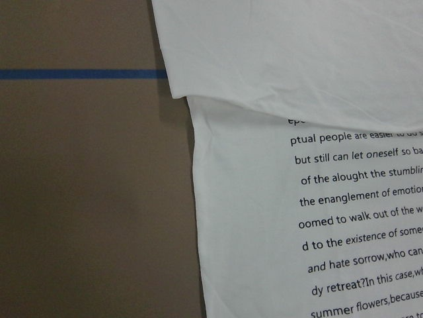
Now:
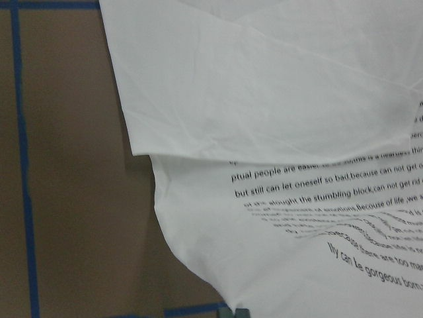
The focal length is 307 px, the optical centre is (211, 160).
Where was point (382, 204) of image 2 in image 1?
out of view
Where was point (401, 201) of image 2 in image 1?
out of view
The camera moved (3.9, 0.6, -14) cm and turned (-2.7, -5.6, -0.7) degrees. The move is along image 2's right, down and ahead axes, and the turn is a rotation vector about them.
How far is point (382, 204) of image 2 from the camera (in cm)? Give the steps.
Match in image 1: out of view, so can't triangulate
Estimated depth ≈ 31.4 cm
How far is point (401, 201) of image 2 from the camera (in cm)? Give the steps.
Match in image 1: out of view, so can't triangulate
Estimated depth ≈ 31.6 cm
